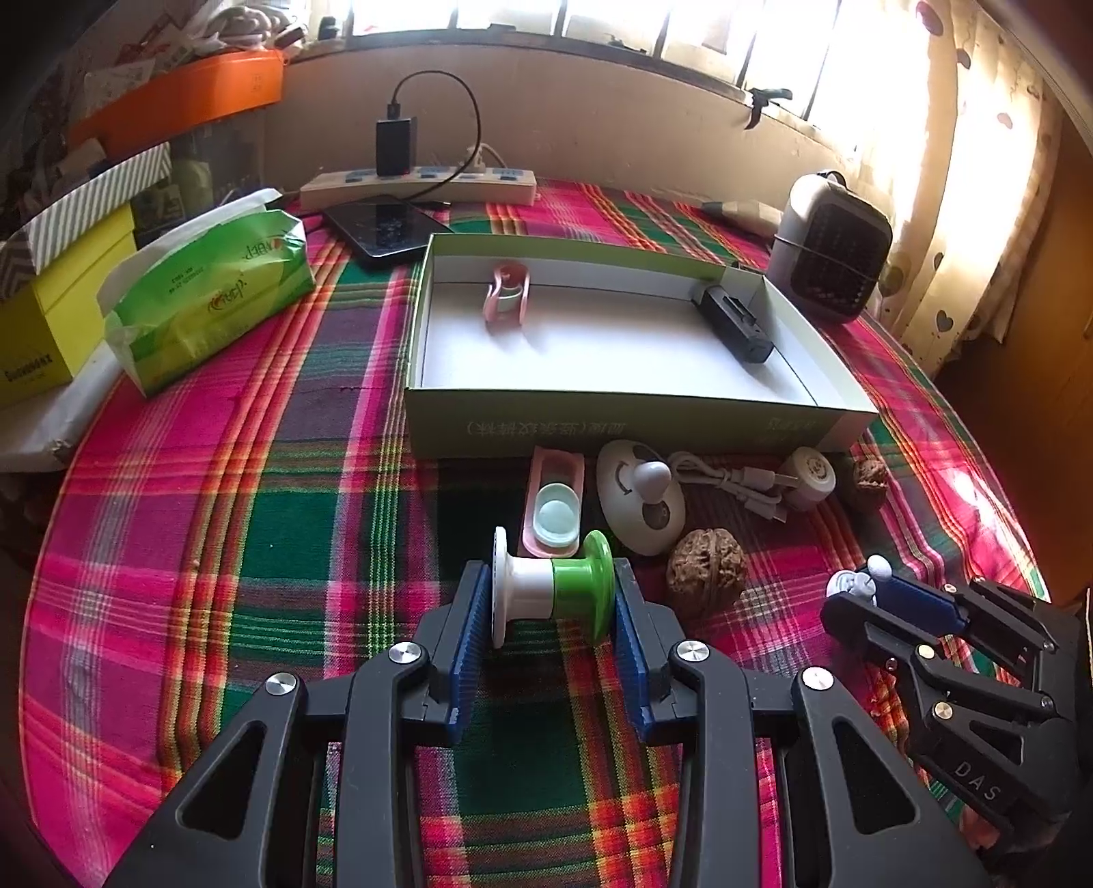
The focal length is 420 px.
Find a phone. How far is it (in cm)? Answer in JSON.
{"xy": [386, 229], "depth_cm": 27.7}
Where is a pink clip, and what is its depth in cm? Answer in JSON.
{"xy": [507, 295], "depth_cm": 22.5}
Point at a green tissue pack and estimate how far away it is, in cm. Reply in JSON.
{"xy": [205, 294], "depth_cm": 16.4}
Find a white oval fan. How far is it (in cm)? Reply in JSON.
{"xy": [639, 505], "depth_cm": 13.9}
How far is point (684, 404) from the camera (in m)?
0.155
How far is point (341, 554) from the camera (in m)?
0.132
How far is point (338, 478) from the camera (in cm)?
15.0
